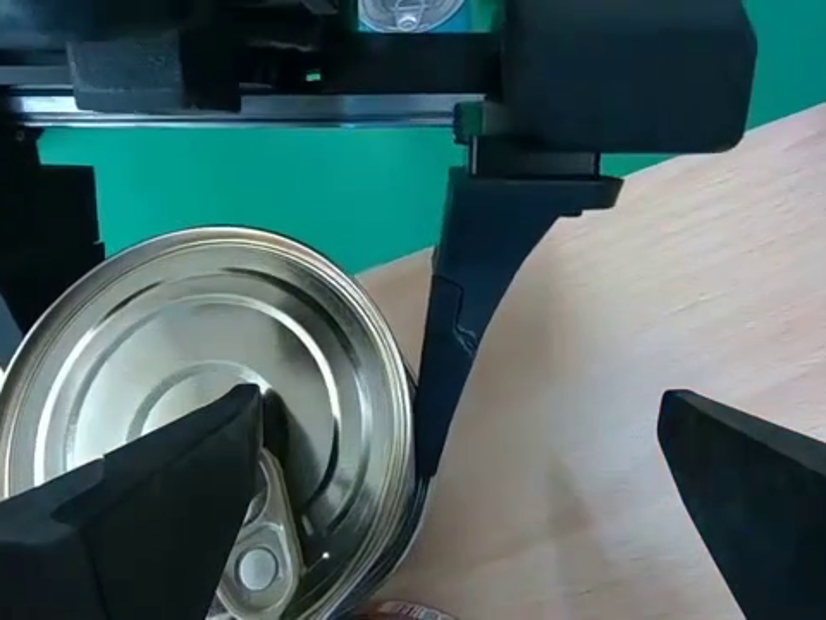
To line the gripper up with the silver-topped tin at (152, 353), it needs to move 0.066 m to the left.
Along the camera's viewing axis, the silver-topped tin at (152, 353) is 0.117 m out.
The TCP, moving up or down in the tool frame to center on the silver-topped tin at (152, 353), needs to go 0.008 m up.
